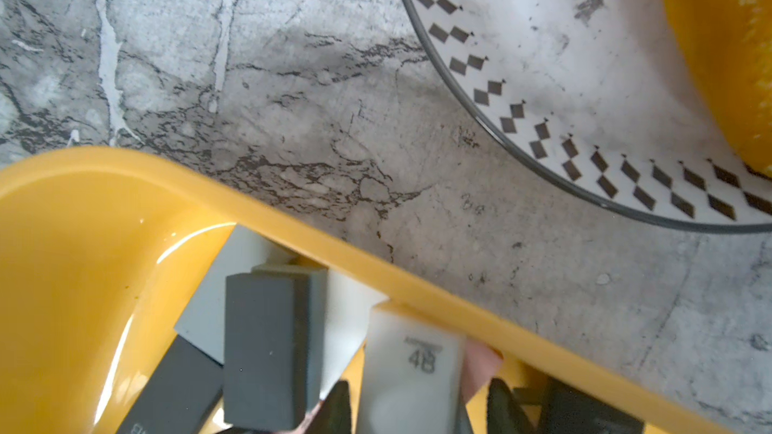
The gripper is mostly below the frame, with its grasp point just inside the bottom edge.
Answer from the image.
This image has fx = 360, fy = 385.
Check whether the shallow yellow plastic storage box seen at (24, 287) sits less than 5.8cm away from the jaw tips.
Nope
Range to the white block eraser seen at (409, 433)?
9.5cm
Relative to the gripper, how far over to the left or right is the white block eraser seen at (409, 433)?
Left: 0.3cm
